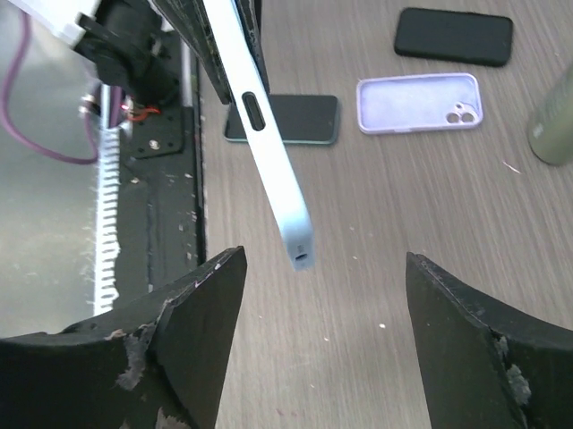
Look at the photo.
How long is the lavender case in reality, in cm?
approx. 15.5 cm
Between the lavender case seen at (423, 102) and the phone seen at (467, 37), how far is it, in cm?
approx. 11.0 cm
